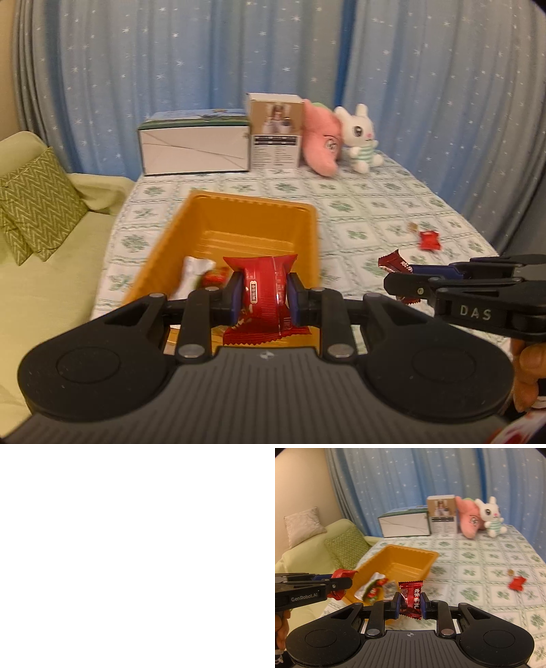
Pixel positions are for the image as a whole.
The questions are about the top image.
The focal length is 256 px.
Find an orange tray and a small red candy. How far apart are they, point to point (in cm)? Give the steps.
Orange tray: at (238, 212), depth ≈ 43.0 cm
Small red candy: at (429, 240), depth ≈ 43.2 cm
Offset in the image plane ≈ 37.5 cm
Depth offset = 43.2 - 43.0 = 0.2 cm
Straight-line distance = √(offset in the image plane² + depth offset²) = √(37.5² + 0.2²) = 37.5 cm
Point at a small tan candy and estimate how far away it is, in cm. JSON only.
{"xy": [412, 226], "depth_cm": 48.7}
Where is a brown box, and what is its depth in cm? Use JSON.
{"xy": [274, 137], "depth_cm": 62.4}
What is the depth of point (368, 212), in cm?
52.9
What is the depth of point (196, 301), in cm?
9.0
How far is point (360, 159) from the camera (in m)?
0.661
